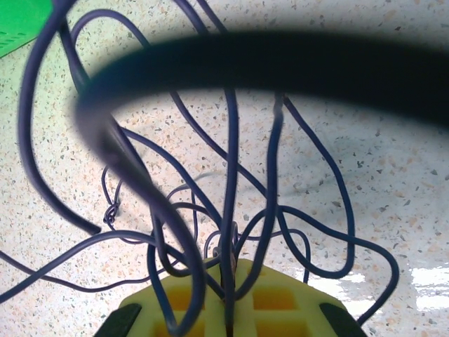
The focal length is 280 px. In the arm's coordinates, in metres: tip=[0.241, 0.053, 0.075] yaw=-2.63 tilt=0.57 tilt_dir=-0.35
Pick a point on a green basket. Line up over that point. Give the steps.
Green basket: pixel (22, 17)
Spot straight below the gripper: (273, 230)
Gap right in the picture ~ -0.164 m
Gap up in the picture ~ 0.137 m
Picture right, in the arm's axes = (cos(yaw), sin(yaw)) = (cos(-2.63), sin(-2.63)) = (-0.872, -0.490)
Picture up, in the arm's axes = (-sin(yaw), cos(yaw)) = (0.490, -0.872)
Move = gap right * picture right + gap up * picture up = -0.164 * (-0.872, -0.490) + 0.137 * (0.490, -0.872) = (0.210, -0.039) m
Target = tip + move = (0.241, 0.053) + (0.210, -0.039) = (0.451, 0.014) m
Distance to move = sqrt(0.210**2 + (-0.039)**2) = 0.214 m
Lined up before moving (within 0.02 m)? 0.214 >= 0.02, so no
